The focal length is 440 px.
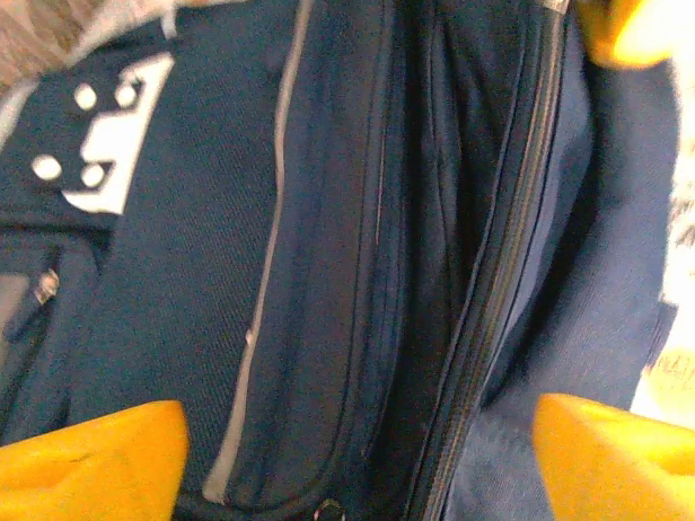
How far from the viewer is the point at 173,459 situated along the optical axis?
0.090 meters

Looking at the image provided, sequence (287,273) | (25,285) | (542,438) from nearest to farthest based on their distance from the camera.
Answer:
(542,438), (287,273), (25,285)

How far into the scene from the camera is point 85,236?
257 mm

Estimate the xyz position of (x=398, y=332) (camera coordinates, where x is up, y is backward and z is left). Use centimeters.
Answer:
(-2.5, -15.1, -1.8)

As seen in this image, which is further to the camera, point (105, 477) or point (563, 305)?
point (563, 305)

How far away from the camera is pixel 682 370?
18.2 centimetres

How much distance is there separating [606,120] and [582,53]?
21mm

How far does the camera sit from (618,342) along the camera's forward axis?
0.417ft

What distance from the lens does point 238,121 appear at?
0.775 feet

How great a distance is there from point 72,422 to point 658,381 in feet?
0.843

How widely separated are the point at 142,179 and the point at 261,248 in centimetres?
9.1

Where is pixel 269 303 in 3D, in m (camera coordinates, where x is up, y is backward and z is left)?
(-0.016, -0.162, 0.029)

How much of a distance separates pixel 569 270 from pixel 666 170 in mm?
40

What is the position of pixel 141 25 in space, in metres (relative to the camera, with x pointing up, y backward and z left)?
(0.184, -0.341, 0.161)

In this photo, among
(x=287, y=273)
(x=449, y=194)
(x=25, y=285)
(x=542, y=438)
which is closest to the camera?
(x=542, y=438)

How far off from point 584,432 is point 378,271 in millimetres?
89

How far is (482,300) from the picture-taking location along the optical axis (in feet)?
0.387

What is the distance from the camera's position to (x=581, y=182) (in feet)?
0.422

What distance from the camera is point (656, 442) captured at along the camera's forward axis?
70 millimetres

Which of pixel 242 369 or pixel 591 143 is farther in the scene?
pixel 242 369

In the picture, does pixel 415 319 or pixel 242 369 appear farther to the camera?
pixel 242 369

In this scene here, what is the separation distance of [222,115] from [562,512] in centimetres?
23.1

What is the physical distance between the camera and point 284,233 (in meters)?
0.165
